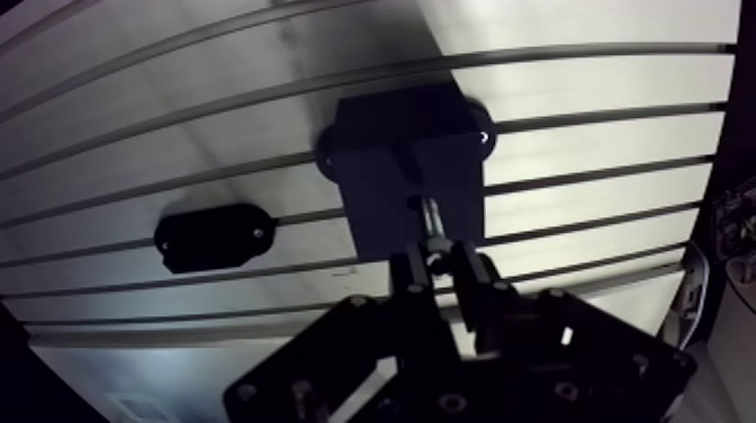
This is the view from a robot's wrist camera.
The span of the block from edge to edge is 4.5 centimetres.
